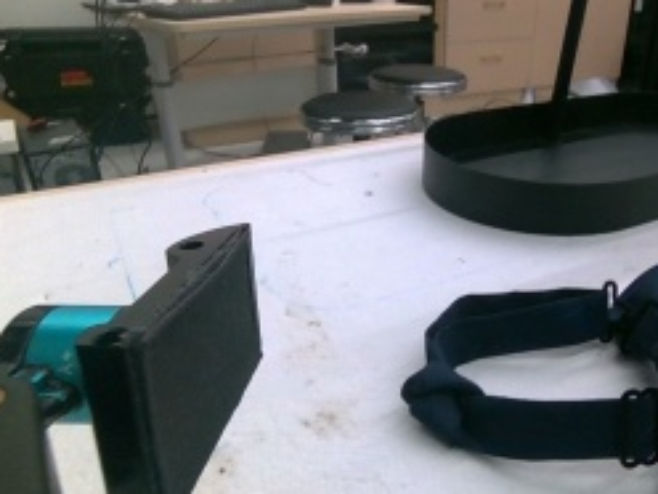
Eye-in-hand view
- depth at the spot at pixel (476, 370): 20.5 cm.
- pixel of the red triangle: Not in the image.
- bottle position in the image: Not in the image.
